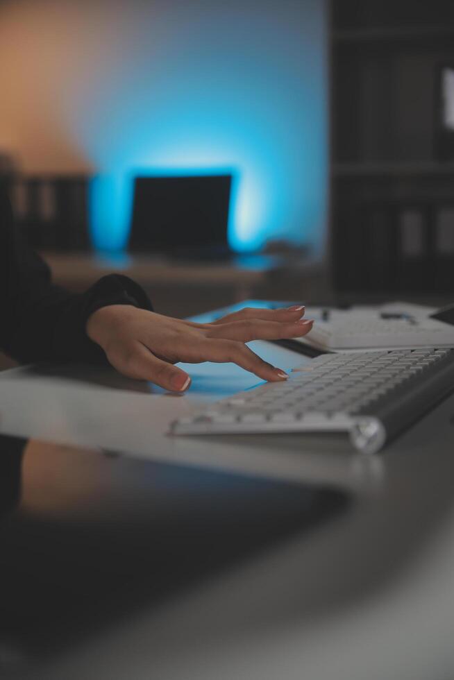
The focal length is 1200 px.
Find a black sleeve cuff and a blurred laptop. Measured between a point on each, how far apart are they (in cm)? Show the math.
Black sleeve cuff: pixel (89, 305), depth ~ 137.0 cm
Blurred laptop: pixel (181, 216), depth ~ 392.4 cm
Difference across the image ~ 36.4 cm
Depth difference = 392.4 - 137.0 = 255.4 cm
Straight-line distance = sqrt(difference across the image**2 + depth difference**2) = sqrt(36.4**2 + 255.4**2) = 258.0 cm
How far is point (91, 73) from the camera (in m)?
4.251
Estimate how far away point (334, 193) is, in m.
3.479
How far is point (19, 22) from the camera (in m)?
4.324
